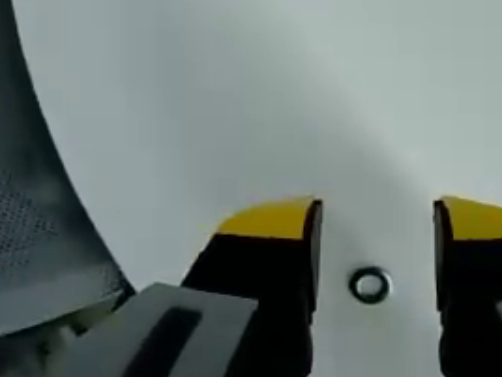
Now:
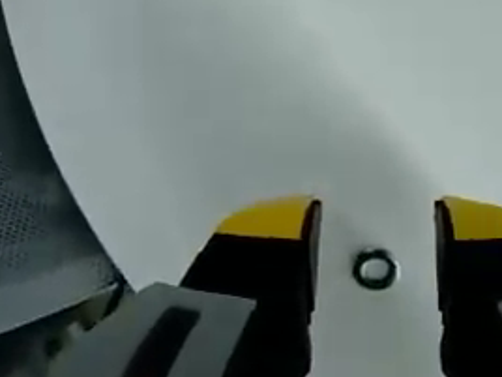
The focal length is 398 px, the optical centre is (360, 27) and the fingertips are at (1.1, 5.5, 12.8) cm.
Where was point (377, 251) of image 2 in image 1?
[371, 268]
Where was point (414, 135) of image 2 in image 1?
[411, 156]
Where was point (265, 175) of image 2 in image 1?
[265, 180]
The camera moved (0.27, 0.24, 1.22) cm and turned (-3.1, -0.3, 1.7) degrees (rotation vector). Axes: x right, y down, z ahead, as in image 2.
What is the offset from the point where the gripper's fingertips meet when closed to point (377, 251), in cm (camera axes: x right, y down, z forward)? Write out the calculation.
Same point in image 1: (371, 268)
Lens distortion: too large to triangulate
Estimated depth ≈ 15.0 cm
Right of the camera ≈ 0.7 cm
Down from the camera ≈ 9.5 cm
From the fingertips = (right, down, depth) − fingertips = (0.7, 9.5, 15.0) − (1.1, 5.5, 12.8) = (-0.4, 4.0, 2.2) cm
Would closing now pinch that exact spot? no
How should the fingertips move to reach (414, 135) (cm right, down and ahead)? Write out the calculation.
Same point in image 1: (411, 156)
Lens distortion: small
Without the rotation = (411, 156) rotated by (3.1, 0.3, -1.7) degrees = (416, 131)
Disparity in y = 131 − 135 = -4 px, too small to triangulate
Estimated depth ≈ 16.5 cm
Right of the camera ≈ 2.3 cm
Down from the camera ≈ 4.7 cm
From the fingertips = (right, down, depth) − fingertips = (2.3, 4.7, 16.5) − (1.1, 5.5, 12.8) = (1.2, -0.8, 3.7) cm
Would closing now pinch that exact spot? no
